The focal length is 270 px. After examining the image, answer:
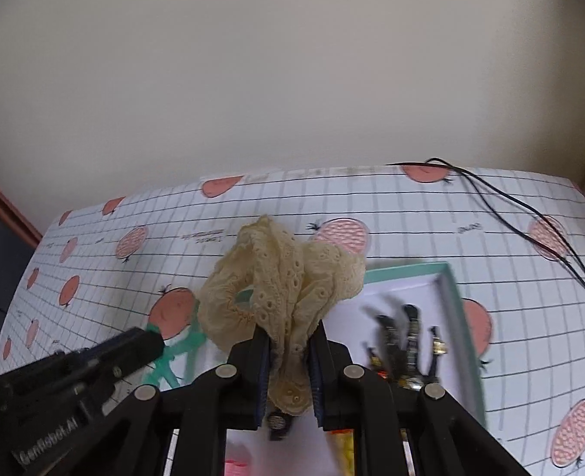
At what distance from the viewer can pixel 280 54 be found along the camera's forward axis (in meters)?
0.277

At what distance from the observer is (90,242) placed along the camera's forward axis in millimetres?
424

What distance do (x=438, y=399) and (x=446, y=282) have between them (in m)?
0.160

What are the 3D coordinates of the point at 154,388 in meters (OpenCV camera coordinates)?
(-0.043, 0.046, 0.065)

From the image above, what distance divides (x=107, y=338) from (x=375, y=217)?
14.45 inches

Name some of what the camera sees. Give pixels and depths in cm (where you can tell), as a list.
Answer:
- desk (418,224): 25.7 cm
- open box (456,305): 17.6 cm
- black cable (519,210)
- cream lace scrunchie (281,292)

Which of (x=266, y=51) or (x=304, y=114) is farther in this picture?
(x=304, y=114)

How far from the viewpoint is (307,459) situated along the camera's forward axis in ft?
0.494

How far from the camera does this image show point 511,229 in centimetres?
21.7

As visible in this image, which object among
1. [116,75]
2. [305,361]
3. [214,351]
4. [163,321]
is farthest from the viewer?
[116,75]

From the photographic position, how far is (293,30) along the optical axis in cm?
24.8

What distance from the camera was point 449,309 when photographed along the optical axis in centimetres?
18.9

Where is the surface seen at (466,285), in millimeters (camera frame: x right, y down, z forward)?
(160, 42, 203)

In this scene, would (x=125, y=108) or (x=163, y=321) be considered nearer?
(x=163, y=321)

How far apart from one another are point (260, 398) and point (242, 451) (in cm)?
16.1

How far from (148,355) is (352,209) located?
0.244 metres

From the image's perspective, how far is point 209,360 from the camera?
22.3cm

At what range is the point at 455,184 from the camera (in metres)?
0.274
